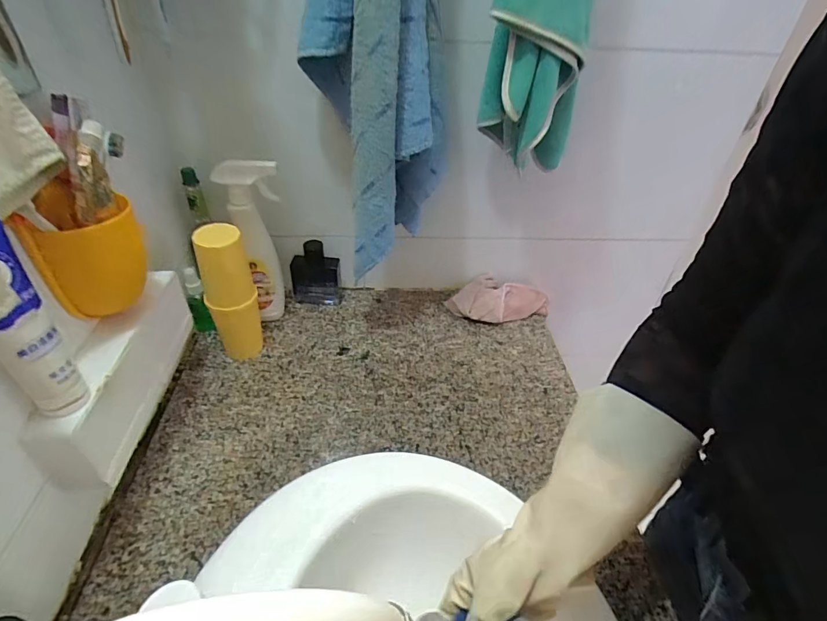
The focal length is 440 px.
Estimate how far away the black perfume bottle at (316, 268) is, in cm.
77.6
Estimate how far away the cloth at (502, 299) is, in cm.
80.7
